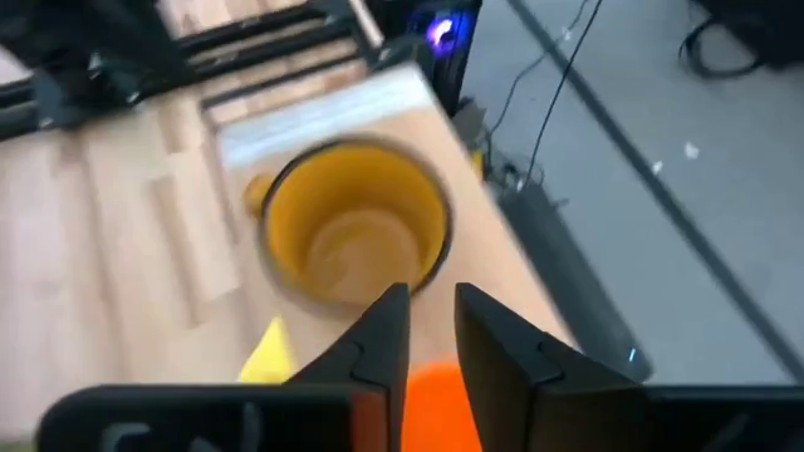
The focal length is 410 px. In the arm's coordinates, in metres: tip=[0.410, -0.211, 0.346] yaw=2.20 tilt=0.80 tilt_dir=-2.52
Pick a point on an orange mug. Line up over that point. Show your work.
Orange mug: at (432, 404)
Spot straight below the gripper: (405, 391)
Offset right in the image ≈ 0.009 m
Offset up in the image ≈ -0.020 m
Image right, in the arm's axes = (cos(yaw), sin(yaw)) = (cos(2.20), sin(2.20)) = (-0.589, 0.808)
Image up, in the arm's axes = (-sin(yaw), cos(yaw)) = (-0.808, -0.589)
Move = offset right · image right + offset up · image up = 0.009 · (-0.589, 0.808) + (-0.020) · (-0.808, -0.589) = (0.011, 0.019) m
New position = tip + move = (0.410, -0.211) + (0.011, 0.019) = (0.421, -0.192) m
Distance to move = √(0.011² + 0.019²) = 0.022 m
Lined up to begin with (within 0.02 m)? 0.022 ≥ 0.02, so no
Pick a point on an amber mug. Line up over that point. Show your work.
Amber mug: at (358, 239)
Spot straight below the gripper: (405, 391)
Offset right in the image ≈ -0.038 m
Offset up in the image ≈ 0.084 m
Image right, in the arm's axes = (cos(yaw), sin(yaw)) = (cos(2.20), sin(2.20)) = (-0.589, 0.808)
Image up, in the arm's axes = (-sin(yaw), cos(yaw)) = (-0.808, -0.589)
Move = offset right · image right + offset up · image up = -0.038 · (-0.589, 0.808) + 0.084 · (-0.808, -0.589) = (-0.045, -0.080) m
New position = tip + move = (0.410, -0.211) + (-0.045, -0.080) = (0.365, -0.291) m
Distance to move = √((-0.045)² + (-0.080)²) = 0.092 m
Lined up to begin with (within 0.02 m)? 0.092 ≥ 0.02, so no
